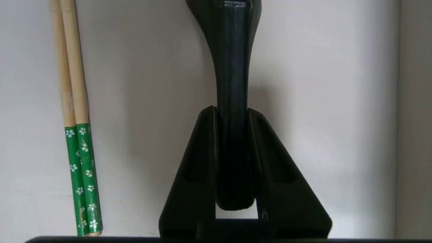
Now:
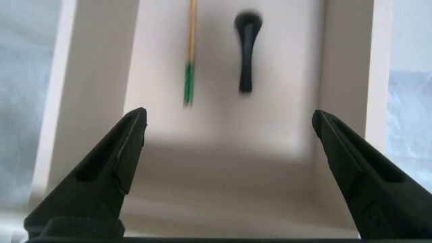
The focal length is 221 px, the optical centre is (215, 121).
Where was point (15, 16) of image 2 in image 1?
out of view
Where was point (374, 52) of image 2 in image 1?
out of view
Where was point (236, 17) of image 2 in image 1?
out of view
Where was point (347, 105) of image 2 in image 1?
out of view
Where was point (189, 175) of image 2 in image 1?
out of view
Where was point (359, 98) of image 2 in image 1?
out of view
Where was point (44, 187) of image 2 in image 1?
out of view
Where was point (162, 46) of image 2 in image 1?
out of view
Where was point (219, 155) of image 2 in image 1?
out of view
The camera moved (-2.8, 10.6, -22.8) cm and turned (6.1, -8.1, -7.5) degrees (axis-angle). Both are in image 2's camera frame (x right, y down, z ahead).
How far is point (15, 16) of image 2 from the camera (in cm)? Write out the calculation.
In image 1: out of view, so can't triangulate
Estimated depth ~ 52.3 cm
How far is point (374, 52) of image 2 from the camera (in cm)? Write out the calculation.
In image 1: out of view, so can't triangulate
Estimated depth ~ 26.0 cm
